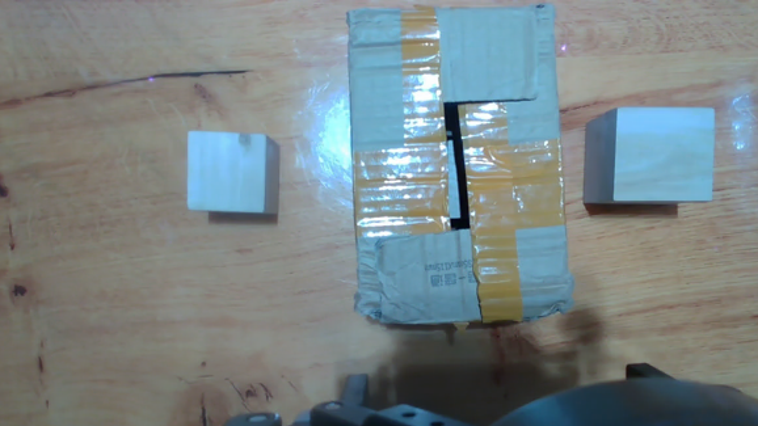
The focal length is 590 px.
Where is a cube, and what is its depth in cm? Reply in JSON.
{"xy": [648, 143], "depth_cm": 36.7}
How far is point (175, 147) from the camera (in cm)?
42.6
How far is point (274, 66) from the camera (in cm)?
42.4
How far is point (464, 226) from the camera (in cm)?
33.6
